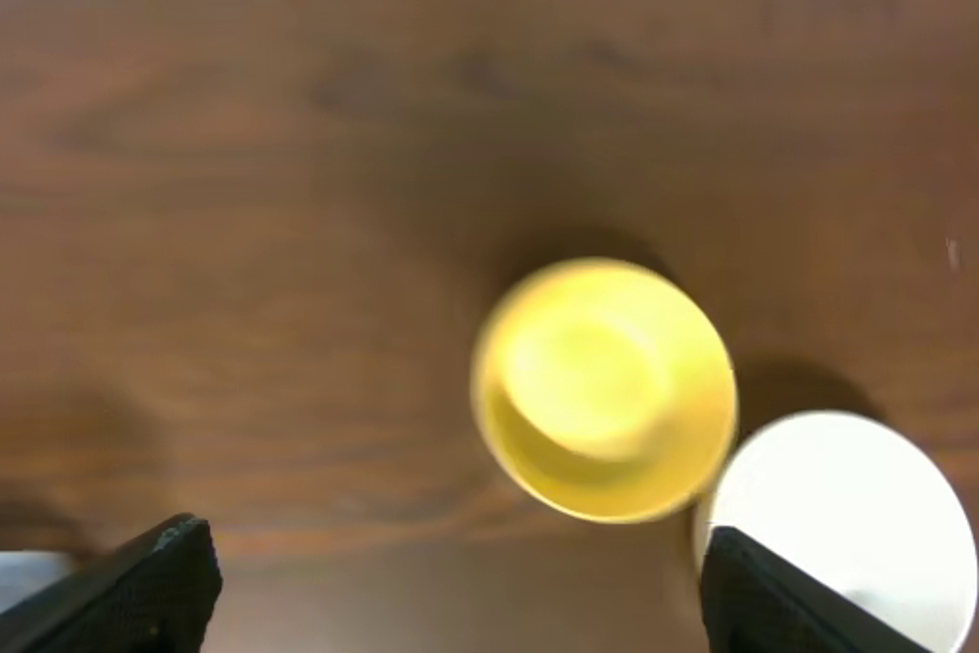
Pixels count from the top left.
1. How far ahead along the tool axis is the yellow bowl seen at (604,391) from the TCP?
~218 millimetres.
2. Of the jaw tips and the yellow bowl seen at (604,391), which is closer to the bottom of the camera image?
The jaw tips.
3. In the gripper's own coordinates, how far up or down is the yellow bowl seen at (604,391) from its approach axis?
Down by 89 millimetres.
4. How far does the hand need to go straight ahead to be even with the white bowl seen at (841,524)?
~179 millimetres.
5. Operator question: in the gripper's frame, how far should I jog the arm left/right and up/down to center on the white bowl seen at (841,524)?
Right by 199 millimetres; down by 144 millimetres.
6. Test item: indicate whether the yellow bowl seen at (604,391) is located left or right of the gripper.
Right.
